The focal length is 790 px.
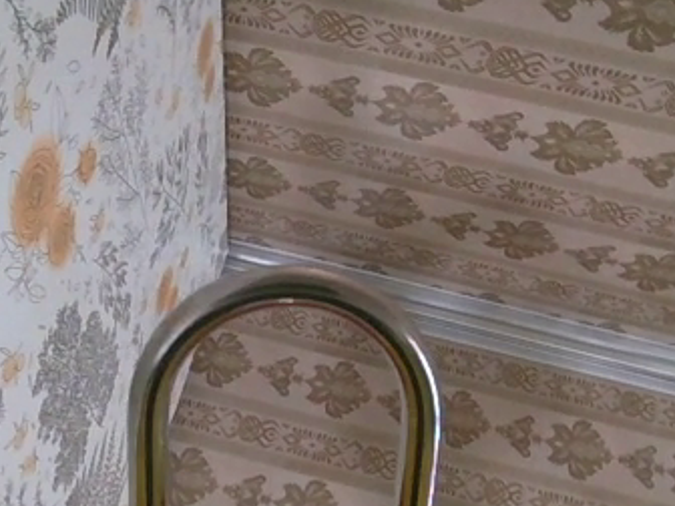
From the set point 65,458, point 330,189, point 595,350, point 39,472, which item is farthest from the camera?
point 595,350

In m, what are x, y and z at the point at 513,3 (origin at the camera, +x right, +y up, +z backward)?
(0.120, 0.171, -0.577)

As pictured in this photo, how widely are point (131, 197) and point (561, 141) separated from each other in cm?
37.8

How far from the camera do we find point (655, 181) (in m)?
0.694

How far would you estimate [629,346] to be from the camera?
35.55 inches

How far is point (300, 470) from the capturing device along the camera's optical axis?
0.815 meters

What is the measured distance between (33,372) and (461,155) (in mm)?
460

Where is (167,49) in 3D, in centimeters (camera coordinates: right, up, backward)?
(-10.1, 11.9, -46.9)

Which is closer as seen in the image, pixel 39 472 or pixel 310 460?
pixel 39 472

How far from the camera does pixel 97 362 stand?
46.1cm

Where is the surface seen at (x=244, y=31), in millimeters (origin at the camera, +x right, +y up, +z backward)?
(-76, 175, -642)

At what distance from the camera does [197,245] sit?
69.2 cm

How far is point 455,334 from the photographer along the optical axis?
0.910 meters

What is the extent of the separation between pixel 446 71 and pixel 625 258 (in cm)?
28.6

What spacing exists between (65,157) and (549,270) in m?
0.597

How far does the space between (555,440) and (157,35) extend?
63.3cm

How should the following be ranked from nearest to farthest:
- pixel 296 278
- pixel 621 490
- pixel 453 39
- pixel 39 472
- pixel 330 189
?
pixel 296 278
pixel 39 472
pixel 453 39
pixel 330 189
pixel 621 490

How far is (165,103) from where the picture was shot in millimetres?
489

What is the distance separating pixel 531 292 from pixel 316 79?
35.8 centimetres

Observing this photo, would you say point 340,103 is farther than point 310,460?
No

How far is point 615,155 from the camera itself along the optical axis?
0.679 m

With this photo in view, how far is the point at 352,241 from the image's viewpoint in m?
0.868

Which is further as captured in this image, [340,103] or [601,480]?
[601,480]
